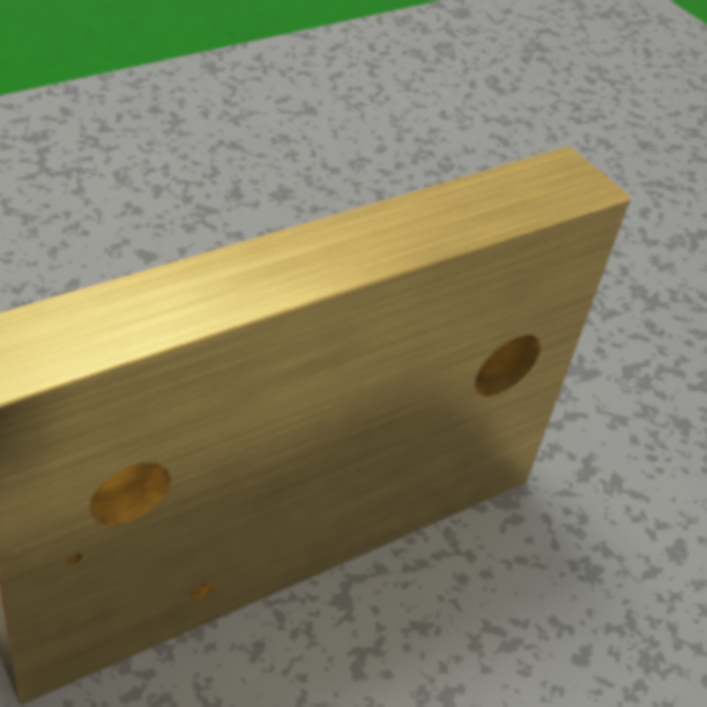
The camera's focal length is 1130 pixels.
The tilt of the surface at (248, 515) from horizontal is 90 deg.
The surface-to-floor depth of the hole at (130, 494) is 0.9 cm.
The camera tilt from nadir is 46 deg.
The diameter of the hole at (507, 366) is 2.5 cm.
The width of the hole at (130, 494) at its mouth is 2.3 cm.
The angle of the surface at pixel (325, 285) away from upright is 89 deg.
